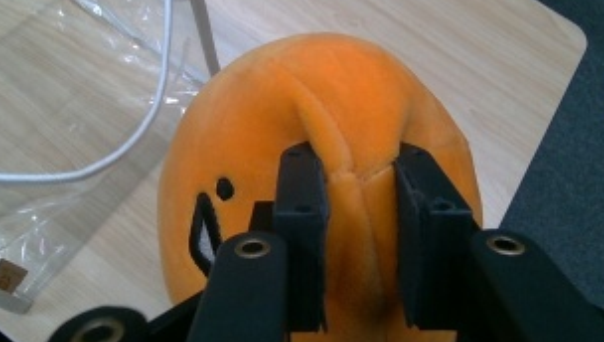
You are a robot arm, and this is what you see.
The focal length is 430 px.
Prompt: need distance the orange plush toy at (332, 106) to pixel (273, 277)
Measure in centimetres. Answer in JSON.
Response: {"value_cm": 5.0}

Prompt: Guess how far pixel (299, 281) is from the lens. Measure in centimetres. Answer in JSON.
Response: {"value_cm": 7.8}

Prompt: What's the camera depth reading for the orange plush toy at (332, 106)? Measure in centimetres. Answer in JSON.
Response: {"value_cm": 10.2}

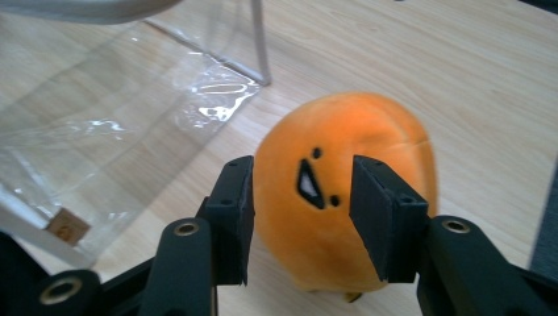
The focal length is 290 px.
Prompt: need distance the bag at (120, 132) to pixel (283, 24)
Measure in centimetres. Answer in JSON.
Response: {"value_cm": 23.6}

Prompt: Guess how far the bag at (120, 132) is from the lens. Measure in centimetres. Answer in JSON.
Response: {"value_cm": 28.8}

Prompt: What's the camera depth reading for pixel (375, 191)? Measure in centimetres. Answer in JSON.
Response: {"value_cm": 8.2}

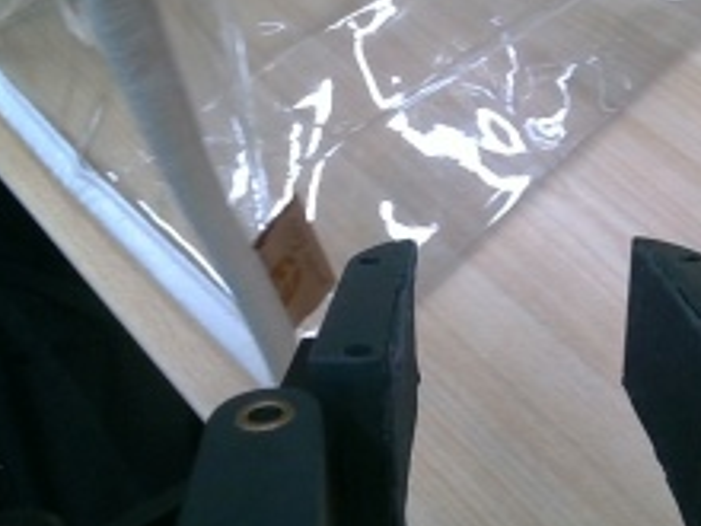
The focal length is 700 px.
Prompt: need distance the small tan tag at (291, 259) to pixel (240, 460)
Measure in centimetres. Answer in JSON.
Response: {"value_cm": 9.7}

Prompt: Guess how far the small tan tag at (291, 259) is from the lens. Measure in centimetres. Answer in JSON.
Response: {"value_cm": 15.9}

Prompt: What's the camera depth reading for pixel (425, 176)? Measure in centimetres. Answer in JSON.
Response: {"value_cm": 21.7}

